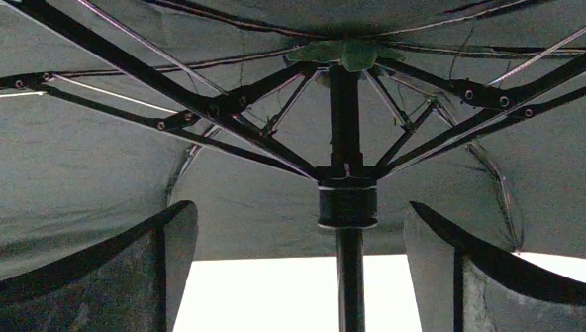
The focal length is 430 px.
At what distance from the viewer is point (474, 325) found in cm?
8.3

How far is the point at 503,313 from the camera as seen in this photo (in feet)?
0.231

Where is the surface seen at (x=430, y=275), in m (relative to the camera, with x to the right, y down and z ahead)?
(0.037, 0.029, 0.115)

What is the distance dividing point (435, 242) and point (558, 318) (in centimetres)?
5.6

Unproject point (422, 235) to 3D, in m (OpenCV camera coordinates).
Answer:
(0.037, 0.020, 0.122)

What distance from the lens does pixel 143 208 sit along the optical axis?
351 millimetres

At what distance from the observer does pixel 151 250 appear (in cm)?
11.3

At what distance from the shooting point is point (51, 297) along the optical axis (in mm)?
72

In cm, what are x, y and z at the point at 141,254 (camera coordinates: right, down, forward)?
(-3.7, 2.1, 10.7)

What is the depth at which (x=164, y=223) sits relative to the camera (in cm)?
12.3

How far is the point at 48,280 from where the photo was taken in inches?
3.24

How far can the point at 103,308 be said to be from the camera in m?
0.088

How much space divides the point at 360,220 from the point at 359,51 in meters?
0.060

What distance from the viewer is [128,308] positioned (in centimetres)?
9.9

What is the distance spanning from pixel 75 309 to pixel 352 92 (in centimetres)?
11.1

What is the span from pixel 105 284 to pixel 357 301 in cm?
10.2
